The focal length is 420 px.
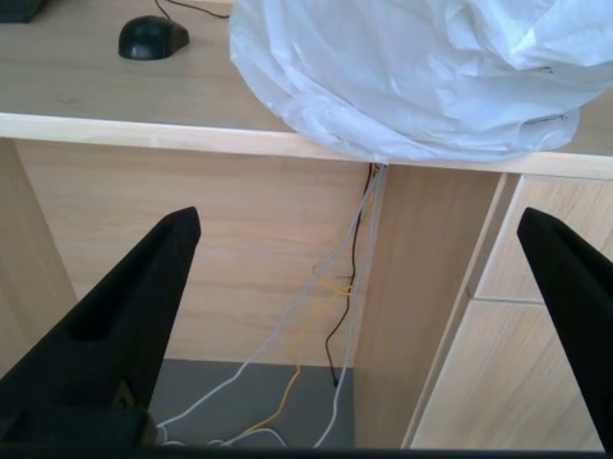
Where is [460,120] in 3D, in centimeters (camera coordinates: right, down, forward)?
(8.7, -6.1, 22.5)

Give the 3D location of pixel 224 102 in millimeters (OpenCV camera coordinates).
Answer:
(-63, -99, 323)

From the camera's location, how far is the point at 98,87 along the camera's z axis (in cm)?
32.3

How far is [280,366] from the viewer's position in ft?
3.800

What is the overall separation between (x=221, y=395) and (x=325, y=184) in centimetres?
67.2

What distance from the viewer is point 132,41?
0.397 m

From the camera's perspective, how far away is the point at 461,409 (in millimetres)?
480

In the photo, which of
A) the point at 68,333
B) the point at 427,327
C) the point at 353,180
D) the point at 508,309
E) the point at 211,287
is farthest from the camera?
the point at 211,287

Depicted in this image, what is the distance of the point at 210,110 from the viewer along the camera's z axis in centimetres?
30.9

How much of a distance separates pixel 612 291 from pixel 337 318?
3.191ft

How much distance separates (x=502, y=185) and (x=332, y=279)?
67.3 centimetres

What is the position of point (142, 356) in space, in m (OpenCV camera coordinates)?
(-0.036, 0.028, 0.090)

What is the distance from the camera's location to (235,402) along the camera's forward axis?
1100 millimetres

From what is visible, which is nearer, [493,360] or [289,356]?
[493,360]

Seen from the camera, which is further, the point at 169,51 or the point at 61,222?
the point at 61,222

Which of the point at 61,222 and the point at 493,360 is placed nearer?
the point at 493,360

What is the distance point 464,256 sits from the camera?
0.385 meters

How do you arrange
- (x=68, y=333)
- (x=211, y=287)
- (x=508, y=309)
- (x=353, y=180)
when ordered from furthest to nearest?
(x=211, y=287) > (x=353, y=180) > (x=508, y=309) > (x=68, y=333)

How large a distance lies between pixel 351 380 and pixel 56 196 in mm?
847

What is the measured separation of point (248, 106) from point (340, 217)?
1.863 ft

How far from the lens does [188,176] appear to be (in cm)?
83.7

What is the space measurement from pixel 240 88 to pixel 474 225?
0.239m

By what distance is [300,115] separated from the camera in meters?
0.264
